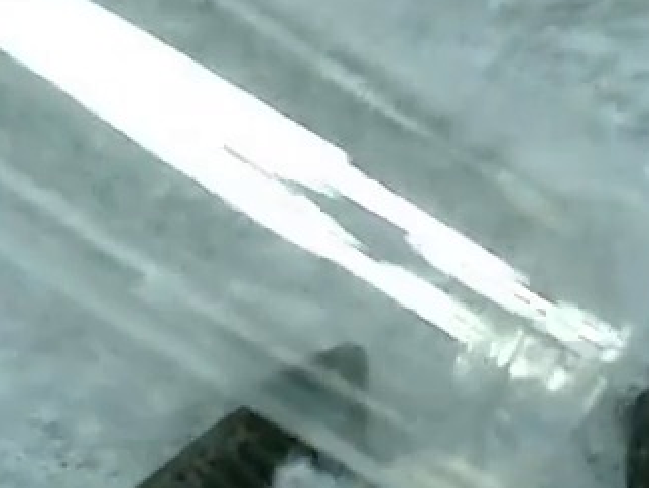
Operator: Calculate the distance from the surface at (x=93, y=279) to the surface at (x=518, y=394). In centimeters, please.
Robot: 6 centimeters
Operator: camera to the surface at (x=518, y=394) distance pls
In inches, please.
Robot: 4 inches
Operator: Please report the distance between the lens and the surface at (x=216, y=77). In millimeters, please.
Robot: 108 millimeters
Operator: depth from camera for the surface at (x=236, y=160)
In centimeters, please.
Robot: 11 centimeters
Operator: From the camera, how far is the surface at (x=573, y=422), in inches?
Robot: 4 inches
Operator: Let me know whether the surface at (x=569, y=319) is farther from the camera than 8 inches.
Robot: no
